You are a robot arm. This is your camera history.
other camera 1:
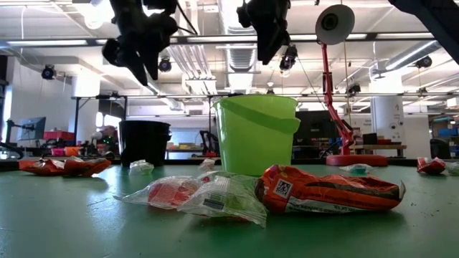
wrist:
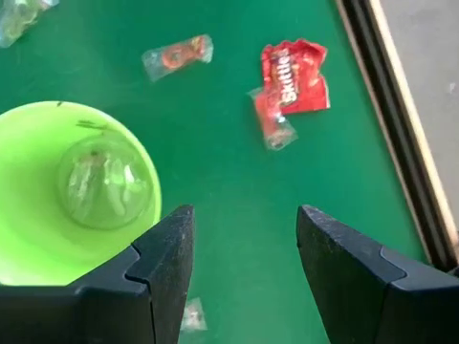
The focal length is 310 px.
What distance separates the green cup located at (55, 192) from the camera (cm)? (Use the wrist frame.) About 32.9 centimetres.
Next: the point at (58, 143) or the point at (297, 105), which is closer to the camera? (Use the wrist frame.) That would be the point at (58, 143).
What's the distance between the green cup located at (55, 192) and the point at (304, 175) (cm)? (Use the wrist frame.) 27.6 centimetres or so.
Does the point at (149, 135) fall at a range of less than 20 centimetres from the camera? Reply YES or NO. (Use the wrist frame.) NO
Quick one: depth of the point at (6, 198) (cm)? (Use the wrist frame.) The point at (6, 198) sits about 25.8 centimetres away.
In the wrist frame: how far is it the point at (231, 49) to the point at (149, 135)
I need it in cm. Approximately 13.0 centimetres.
